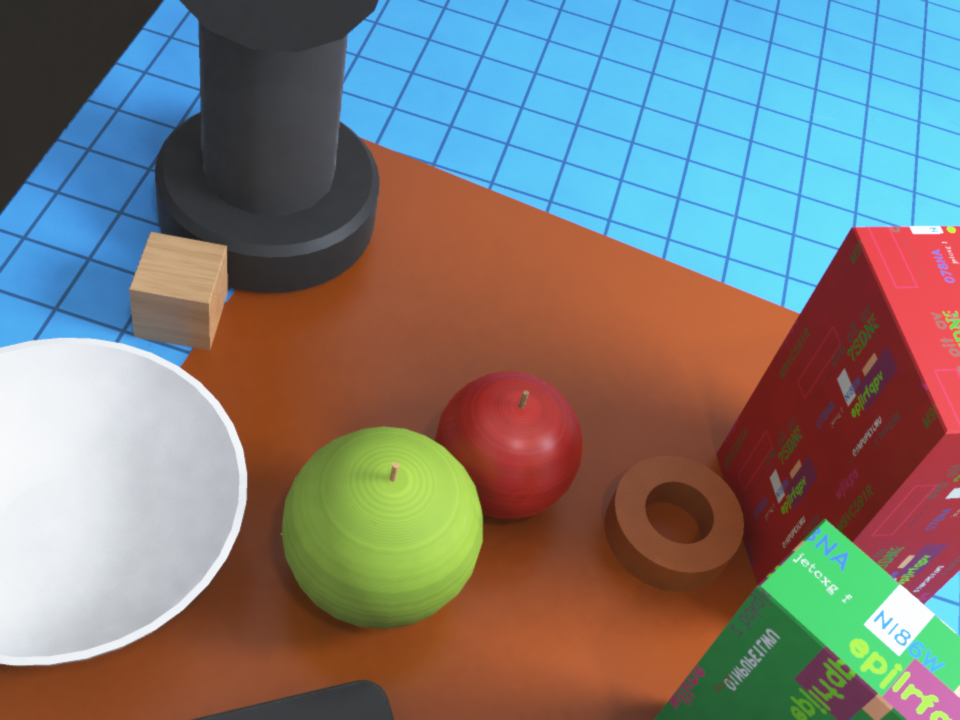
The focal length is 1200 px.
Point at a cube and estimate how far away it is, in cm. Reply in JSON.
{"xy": [179, 291], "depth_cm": 54.8}
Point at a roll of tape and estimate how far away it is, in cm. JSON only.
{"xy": [660, 552], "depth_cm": 52.7}
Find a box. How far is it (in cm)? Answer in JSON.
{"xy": [862, 413], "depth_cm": 45.5}
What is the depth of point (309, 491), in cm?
46.6
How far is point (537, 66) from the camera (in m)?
0.74
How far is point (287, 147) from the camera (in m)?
0.55
